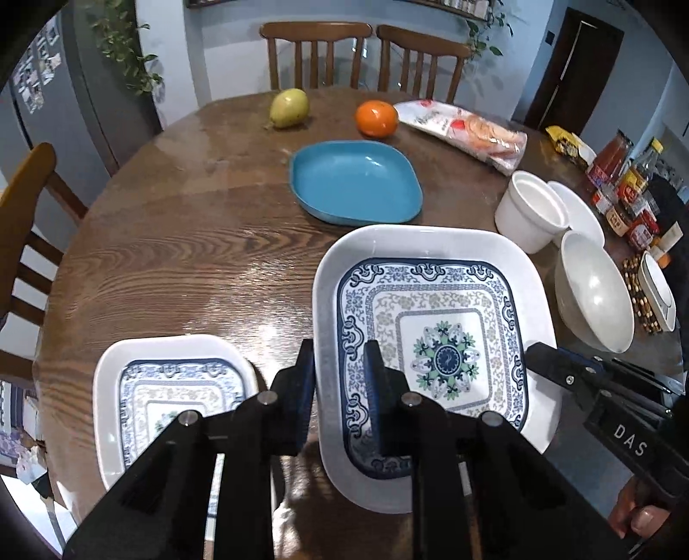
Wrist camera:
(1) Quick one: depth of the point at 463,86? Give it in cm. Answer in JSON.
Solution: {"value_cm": 103.7}
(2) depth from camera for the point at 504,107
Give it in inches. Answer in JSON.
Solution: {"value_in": 44.0}
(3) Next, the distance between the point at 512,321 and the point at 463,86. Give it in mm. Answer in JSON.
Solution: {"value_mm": 1502}
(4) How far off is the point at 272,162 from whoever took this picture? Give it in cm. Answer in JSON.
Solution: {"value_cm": 29.2}
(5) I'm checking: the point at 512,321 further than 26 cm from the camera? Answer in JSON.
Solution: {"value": false}
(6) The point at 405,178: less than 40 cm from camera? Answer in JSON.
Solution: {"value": true}
